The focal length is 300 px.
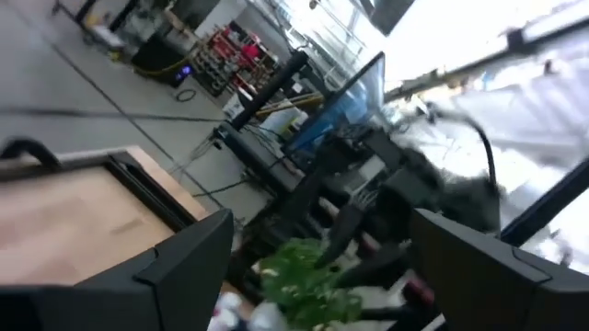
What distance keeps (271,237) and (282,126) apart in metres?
0.847

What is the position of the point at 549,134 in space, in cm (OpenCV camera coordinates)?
(261.2, -34.8, 304.6)

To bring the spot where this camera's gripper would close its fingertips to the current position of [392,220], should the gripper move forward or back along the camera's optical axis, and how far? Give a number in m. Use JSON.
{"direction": "forward", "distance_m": 0.221}

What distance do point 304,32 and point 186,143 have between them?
263.1 cm

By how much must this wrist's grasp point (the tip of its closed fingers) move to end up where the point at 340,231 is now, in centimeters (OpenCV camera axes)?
(3.8, 5.0, 21.9)

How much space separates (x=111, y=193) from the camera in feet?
1.943

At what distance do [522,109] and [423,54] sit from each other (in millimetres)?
1205

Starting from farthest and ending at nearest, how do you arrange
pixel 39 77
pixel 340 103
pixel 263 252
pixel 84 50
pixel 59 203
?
1. pixel 84 50
2. pixel 39 77
3. pixel 340 103
4. pixel 263 252
5. pixel 59 203

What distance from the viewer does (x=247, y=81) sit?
16.234 ft

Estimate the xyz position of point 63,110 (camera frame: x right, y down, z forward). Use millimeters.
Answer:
(-1779, -438, 2244)

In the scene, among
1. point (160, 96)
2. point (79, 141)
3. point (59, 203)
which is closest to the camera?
point (59, 203)

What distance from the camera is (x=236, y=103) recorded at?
17.619 ft

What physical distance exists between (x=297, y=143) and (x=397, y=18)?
3.041 m

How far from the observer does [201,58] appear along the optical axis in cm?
485.1

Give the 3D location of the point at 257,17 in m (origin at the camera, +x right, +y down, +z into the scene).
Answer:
(-0.631, -2.404, 4.711)

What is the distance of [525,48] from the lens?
2.114m

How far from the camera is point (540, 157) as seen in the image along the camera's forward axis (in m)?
3.189

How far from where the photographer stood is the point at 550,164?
10.271 feet

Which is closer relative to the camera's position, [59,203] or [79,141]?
[59,203]

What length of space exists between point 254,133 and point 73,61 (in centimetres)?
276.6

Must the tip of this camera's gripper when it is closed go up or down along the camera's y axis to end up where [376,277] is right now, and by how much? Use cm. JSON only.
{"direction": "down", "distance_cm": 9.5}

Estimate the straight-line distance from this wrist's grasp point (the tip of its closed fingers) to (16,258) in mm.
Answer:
459

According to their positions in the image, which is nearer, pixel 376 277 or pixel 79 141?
pixel 376 277

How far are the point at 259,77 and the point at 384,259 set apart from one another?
4.945 metres

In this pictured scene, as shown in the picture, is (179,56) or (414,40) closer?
(414,40)

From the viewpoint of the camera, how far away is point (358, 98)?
3.354 feet

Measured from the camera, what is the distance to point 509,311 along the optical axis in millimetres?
65
